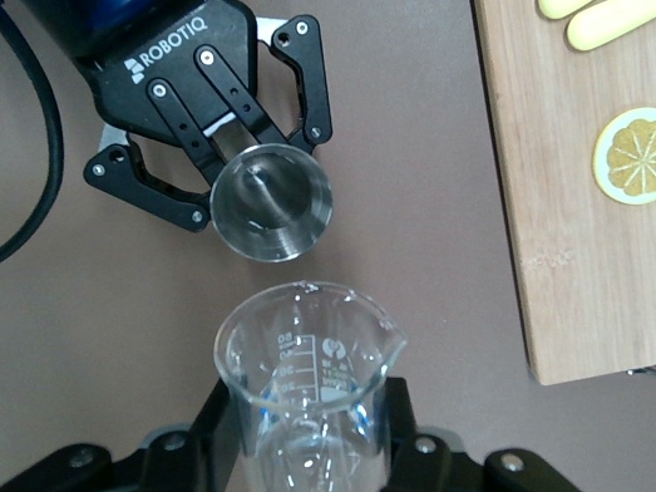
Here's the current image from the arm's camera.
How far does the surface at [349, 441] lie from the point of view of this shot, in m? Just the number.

0.141

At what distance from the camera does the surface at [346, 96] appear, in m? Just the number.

0.307

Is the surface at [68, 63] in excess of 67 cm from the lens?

no

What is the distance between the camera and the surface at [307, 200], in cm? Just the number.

17.6

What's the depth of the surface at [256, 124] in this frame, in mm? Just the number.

192

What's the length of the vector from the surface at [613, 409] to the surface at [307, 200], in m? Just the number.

0.317

